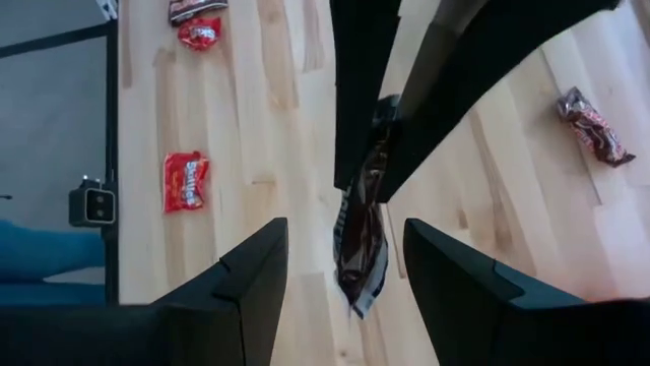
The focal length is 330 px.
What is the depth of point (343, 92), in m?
0.08
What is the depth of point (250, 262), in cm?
7.4
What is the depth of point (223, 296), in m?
0.06
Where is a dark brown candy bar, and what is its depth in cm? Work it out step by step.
Pixel: (587, 123)
Endpoints: (564, 96), (622, 164)
Size in the image = √((622 − 564)² + (164 − 96)²) = 89 px
Physical size ≈ 9.4 cm
Depth = focal length × physical size / size in the image = 330 × 9.4 / 89 = 34.9 cm
